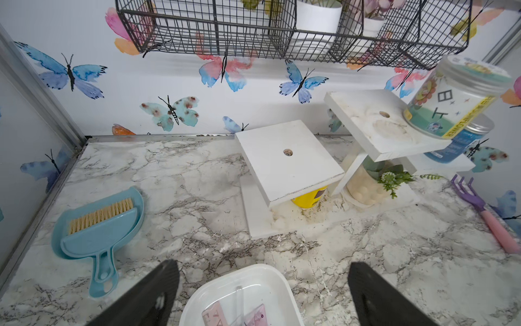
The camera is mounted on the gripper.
Operator: Compute the distance along the gripper's forward axis from the finger tips to the shallow glossy white storage box @ x=254, y=267.
[a] 56.3 cm
[b] 13.4 cm
[c] 27.4 cm
Robot: [b]
Operator: Relative to my gripper, is the shallow glossy white storage box @ x=254, y=267 on the left or the right?
[a] right
[b] left
Robot: [b]
